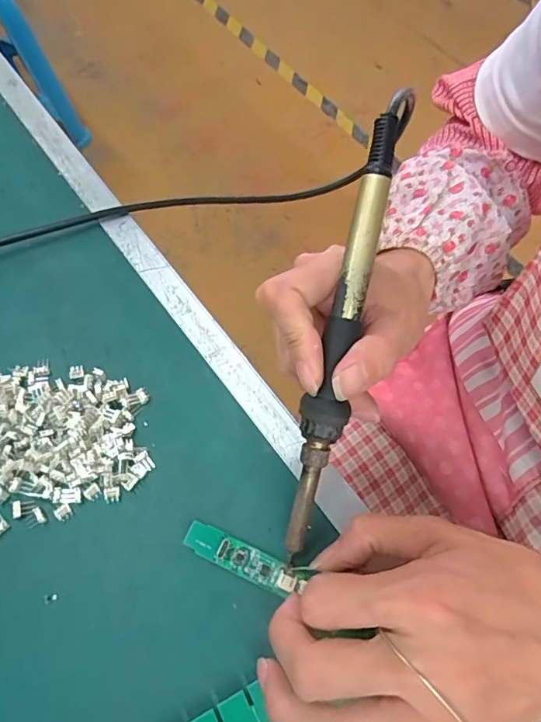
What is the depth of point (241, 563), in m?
0.228
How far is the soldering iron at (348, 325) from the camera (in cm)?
21.4
